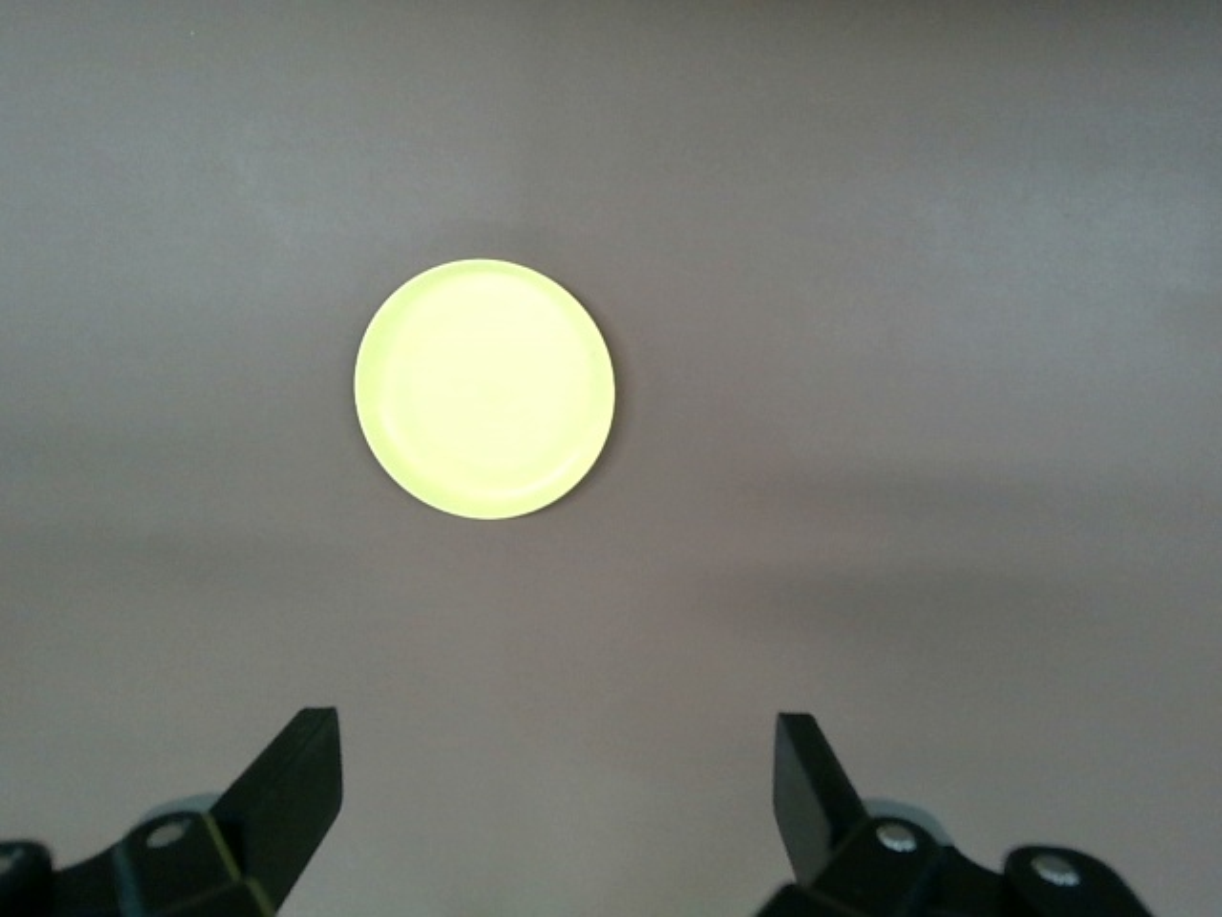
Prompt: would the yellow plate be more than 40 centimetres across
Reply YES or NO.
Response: NO

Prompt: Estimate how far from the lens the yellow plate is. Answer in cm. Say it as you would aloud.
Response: fifty-four centimetres

